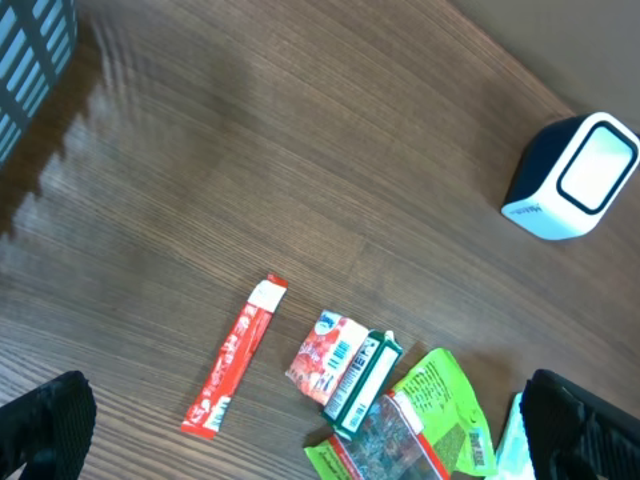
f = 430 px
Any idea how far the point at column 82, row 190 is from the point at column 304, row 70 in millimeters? 227 mm.
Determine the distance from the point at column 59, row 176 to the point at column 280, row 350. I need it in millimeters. 239 mm.
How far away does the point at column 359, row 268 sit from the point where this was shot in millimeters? 435 mm.
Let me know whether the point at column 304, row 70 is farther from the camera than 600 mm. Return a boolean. False
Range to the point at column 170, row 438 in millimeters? 369 mm.
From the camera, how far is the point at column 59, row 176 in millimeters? 339 mm.
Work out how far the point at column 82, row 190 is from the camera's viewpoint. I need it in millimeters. 345 mm.
